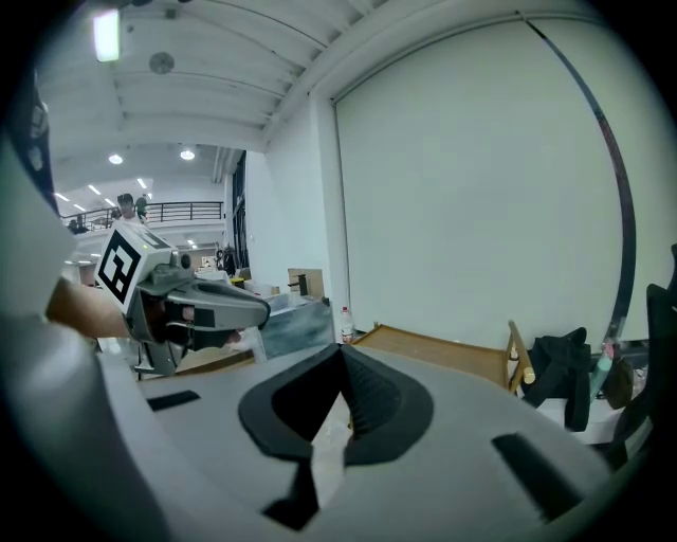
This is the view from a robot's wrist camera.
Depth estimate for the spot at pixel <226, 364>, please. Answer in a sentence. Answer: The depth at the spot at pixel <226, 364> is 1.24 m.
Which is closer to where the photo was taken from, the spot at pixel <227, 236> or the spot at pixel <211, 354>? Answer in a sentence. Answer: For the spot at pixel <227, 236> versus the spot at pixel <211, 354>, closer to the camera is the spot at pixel <211, 354>.
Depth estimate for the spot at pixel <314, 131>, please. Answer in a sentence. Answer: Measured from the camera, the spot at pixel <314, 131> is 1.01 m away.
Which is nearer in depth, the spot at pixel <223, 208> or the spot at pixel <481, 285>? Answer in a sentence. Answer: Looking at the spot at pixel <223, 208> and the spot at pixel <481, 285>, the camera sits closer to the spot at pixel <481, 285>.
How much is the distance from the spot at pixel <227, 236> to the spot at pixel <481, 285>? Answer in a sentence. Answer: The straight-line distance between the spot at pixel <227, 236> and the spot at pixel <481, 285> is 6.55 m.
